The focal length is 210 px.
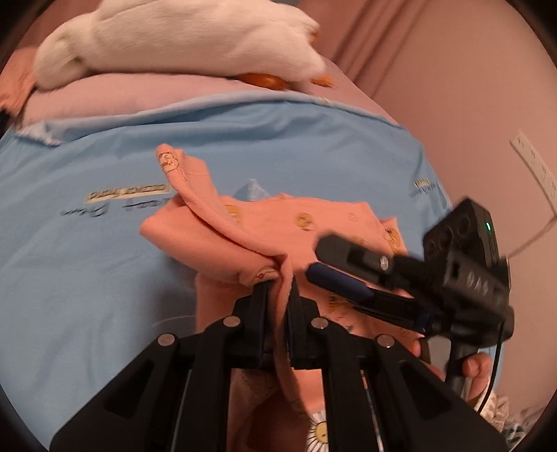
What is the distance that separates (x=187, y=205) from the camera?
0.363 feet

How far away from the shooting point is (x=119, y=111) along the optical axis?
7.80 inches

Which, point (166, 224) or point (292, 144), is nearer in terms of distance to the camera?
point (166, 224)

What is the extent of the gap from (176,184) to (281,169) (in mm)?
203

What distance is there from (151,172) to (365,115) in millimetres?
437

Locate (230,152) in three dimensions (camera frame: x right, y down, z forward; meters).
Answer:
(-0.066, -0.103, 0.274)

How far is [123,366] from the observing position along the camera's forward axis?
10.6 cm

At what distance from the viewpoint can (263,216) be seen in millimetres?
231

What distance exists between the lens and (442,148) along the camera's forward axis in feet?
2.569

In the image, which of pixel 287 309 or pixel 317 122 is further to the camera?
pixel 317 122

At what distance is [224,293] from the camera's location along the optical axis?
0.131m

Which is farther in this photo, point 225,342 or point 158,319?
point 158,319

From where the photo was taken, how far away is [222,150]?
0.883 feet

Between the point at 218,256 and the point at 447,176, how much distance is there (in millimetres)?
1130

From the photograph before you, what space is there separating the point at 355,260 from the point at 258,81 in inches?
14.40

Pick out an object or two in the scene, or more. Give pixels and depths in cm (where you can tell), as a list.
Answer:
- orange garment [288,223]: 23.9 cm
- pink pillow [115,93]
- white plush toy [180,38]
- pink wall [470,104]
- blue sheet [86,250]

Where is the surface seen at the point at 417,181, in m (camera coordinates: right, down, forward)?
(0.328, -0.110, 0.424)

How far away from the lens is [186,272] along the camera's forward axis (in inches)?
6.90
